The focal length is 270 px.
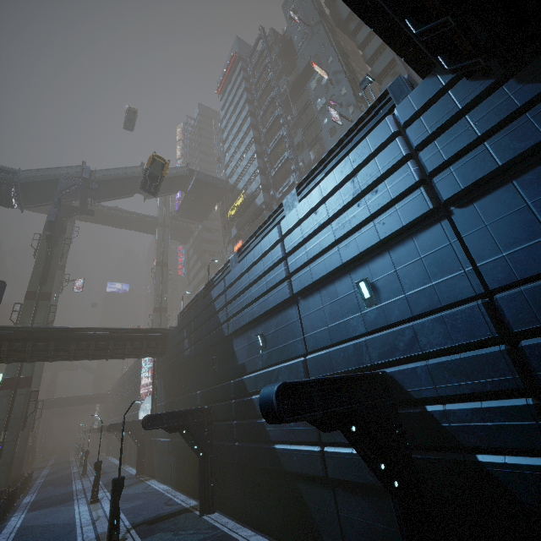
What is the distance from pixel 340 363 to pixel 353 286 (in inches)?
95.3

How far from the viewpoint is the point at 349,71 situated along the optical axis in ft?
101

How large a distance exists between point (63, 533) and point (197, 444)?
808 centimetres

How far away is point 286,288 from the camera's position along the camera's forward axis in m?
11.2

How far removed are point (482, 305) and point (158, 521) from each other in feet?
58.0

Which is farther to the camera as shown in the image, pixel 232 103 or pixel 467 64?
pixel 232 103

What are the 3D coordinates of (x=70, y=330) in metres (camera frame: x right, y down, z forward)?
(-16.40, 4.96, 22.19)

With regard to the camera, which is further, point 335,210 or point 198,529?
point 198,529

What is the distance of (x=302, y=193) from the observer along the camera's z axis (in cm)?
1198

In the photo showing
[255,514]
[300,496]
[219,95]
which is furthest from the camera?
[219,95]

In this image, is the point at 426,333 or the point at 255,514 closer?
the point at 426,333

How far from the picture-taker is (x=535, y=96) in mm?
5336

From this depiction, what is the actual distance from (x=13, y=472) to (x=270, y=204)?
4276 centimetres

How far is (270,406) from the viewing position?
201 inches

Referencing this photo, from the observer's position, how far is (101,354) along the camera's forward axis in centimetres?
2308

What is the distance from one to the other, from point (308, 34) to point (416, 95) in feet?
127

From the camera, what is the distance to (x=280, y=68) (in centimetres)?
4116

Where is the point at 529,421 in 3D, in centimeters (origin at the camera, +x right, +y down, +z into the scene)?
(458, 267, 479)

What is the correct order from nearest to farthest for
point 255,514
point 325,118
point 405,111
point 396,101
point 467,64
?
1. point 467,64
2. point 405,111
3. point 396,101
4. point 255,514
5. point 325,118

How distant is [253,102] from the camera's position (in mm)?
43812

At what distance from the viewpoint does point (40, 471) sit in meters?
42.4

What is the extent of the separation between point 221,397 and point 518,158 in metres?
15.3

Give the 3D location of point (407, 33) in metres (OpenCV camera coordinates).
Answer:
(3.29, -5.72, 6.52)
